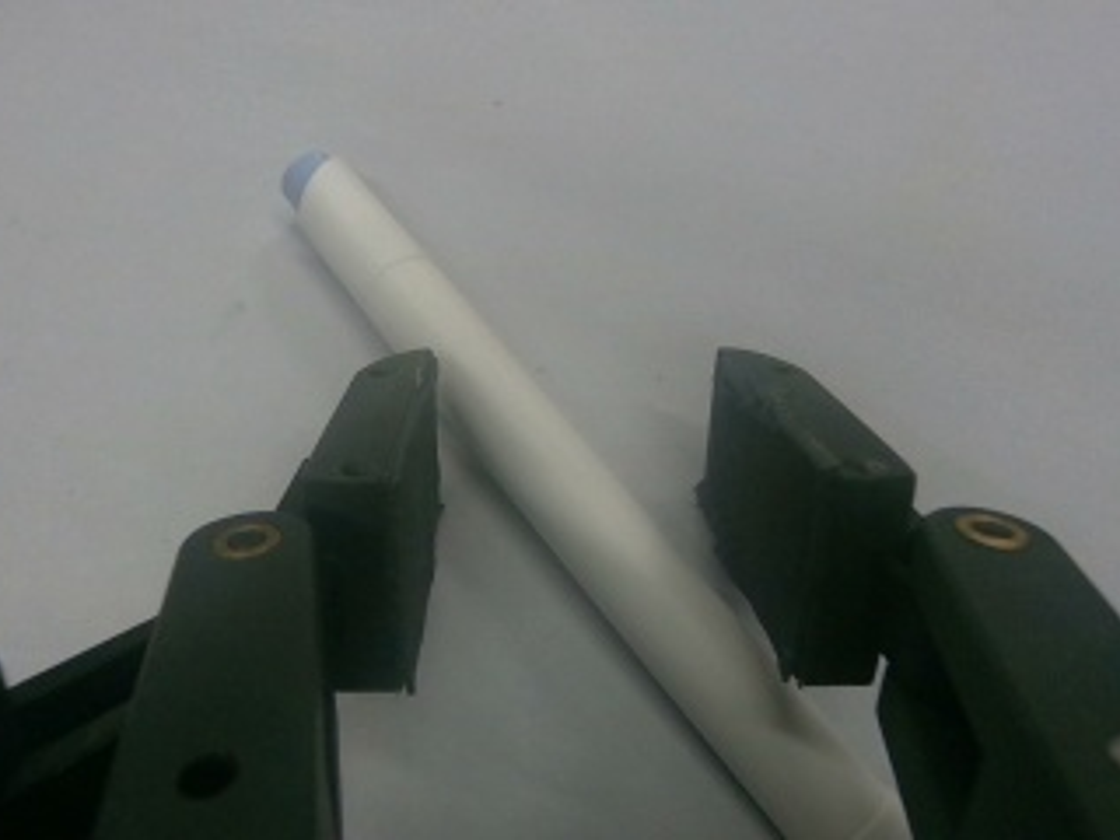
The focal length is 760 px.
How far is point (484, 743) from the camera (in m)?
0.094
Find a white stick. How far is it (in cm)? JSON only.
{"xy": [817, 792], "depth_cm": 7.8}
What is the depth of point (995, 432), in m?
0.112
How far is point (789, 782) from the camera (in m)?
0.079
